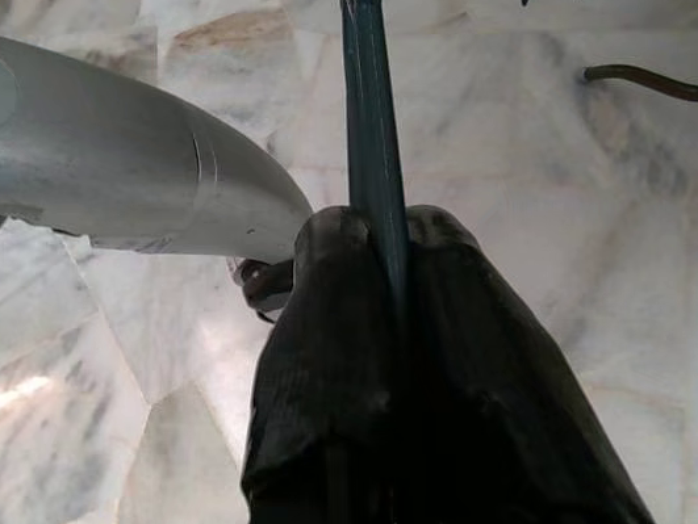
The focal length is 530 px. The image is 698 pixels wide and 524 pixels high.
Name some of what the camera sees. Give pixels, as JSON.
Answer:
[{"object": "bar", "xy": [373, 147]}]

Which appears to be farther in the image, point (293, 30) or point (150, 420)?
point (293, 30)

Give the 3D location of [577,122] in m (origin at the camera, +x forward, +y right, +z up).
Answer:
(0.879, 0.375, 0.230)

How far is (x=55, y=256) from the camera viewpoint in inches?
41.55

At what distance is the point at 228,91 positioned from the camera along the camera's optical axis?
1136mm

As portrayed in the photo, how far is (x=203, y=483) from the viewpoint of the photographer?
31.11 inches

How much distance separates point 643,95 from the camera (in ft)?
2.857

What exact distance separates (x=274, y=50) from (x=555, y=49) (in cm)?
57.6

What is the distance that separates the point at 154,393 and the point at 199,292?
185mm

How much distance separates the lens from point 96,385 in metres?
0.902

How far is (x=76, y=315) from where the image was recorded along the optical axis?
974mm

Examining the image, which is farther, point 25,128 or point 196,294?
point 196,294

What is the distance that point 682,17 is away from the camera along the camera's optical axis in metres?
0.903

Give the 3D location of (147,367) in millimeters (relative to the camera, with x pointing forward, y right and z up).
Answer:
(890, -344, -179)

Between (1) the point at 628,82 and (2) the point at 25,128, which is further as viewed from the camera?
(1) the point at 628,82

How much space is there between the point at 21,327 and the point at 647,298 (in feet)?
3.567

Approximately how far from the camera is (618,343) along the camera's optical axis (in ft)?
2.432

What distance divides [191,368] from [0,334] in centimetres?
44.4
